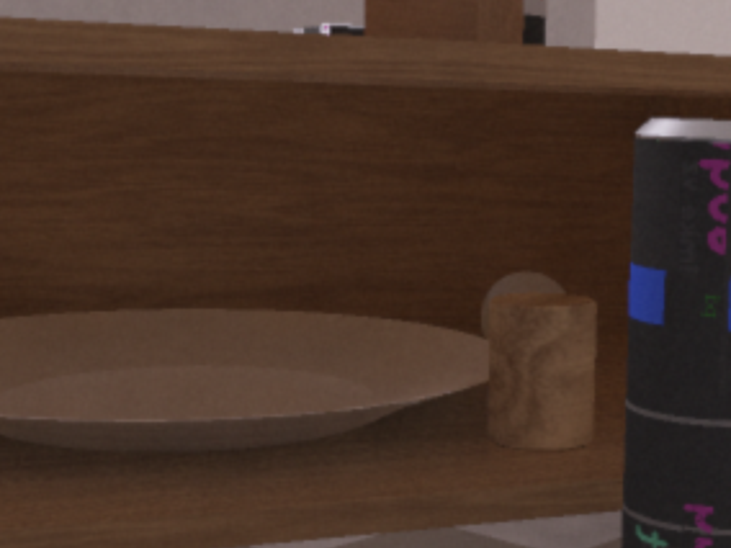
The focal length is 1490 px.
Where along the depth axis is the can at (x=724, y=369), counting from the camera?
36.9 cm
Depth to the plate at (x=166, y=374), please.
67.1 cm
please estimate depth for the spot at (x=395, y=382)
63.7 cm
